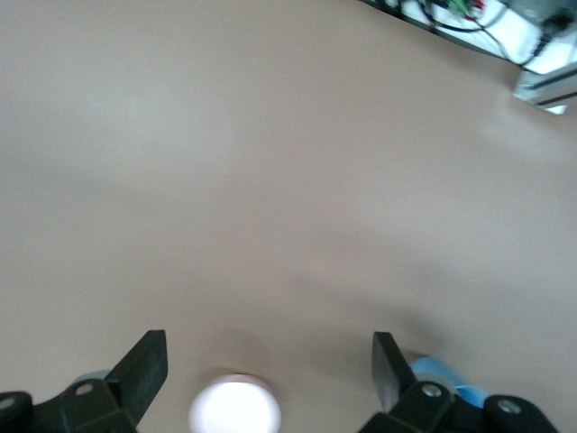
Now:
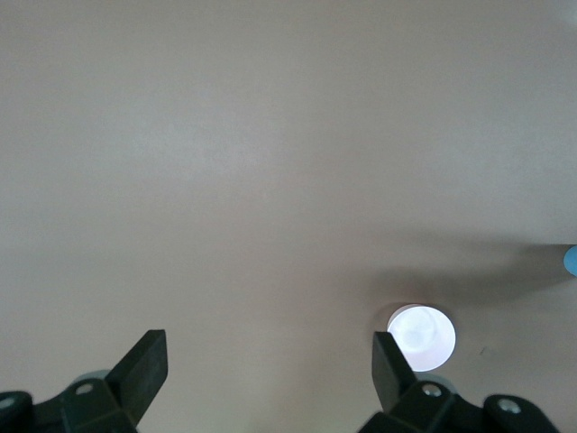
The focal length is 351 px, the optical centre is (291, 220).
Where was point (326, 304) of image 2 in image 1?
hidden
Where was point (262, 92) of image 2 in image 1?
[139, 92]
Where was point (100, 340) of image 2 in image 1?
out of view
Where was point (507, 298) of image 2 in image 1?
[346, 393]
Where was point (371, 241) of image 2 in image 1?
[218, 295]
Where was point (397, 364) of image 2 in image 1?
on the gripper
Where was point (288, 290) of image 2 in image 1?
[109, 323]
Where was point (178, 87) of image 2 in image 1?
[36, 50]
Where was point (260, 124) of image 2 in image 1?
[126, 128]
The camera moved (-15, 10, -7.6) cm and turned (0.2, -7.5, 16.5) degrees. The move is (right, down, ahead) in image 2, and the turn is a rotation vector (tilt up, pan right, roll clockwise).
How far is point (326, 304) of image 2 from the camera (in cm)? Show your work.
Same point in image 1: hidden, so can't triangulate
Depth by eye ≈ 65.6 cm
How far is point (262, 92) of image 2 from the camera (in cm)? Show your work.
Same point in image 1: (139, 92)
Lens distortion: small
Without the rotation = (139, 92) rotated by (-0.2, 7.5, -16.5) degrees = (163, 139)
Shift in x = 163 − 262 = -99 px
Pixels from centre = 163 − 291 = -128 px
Depth = (focal length × move right − pixels from centre × move ahead) / shift = (351 × (-15) − (-128) × (-7.6)) / (-99) = (-5265 − 972.8) / (-99) = -6237.8 / (-99) = 63.0 cm
